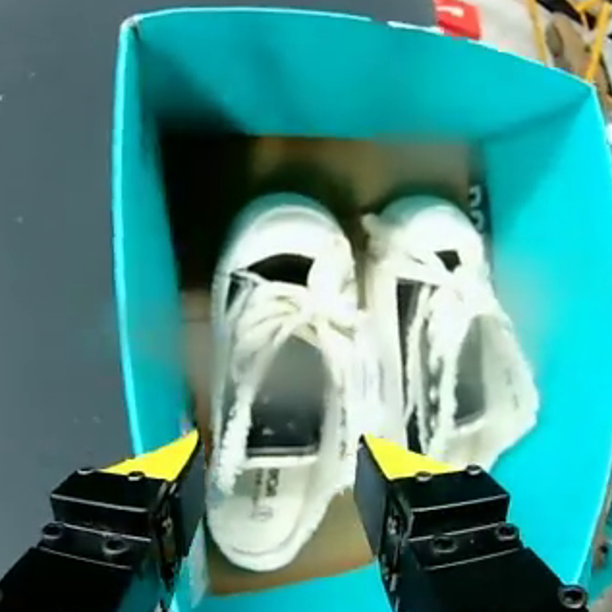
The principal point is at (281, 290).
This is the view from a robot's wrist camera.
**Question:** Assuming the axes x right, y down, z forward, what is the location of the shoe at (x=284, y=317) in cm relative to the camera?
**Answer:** (0.1, 1.3, 22.1)

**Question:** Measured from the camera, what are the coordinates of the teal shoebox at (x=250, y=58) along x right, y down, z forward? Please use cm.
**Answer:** (-1.6, -11.8, 18.1)

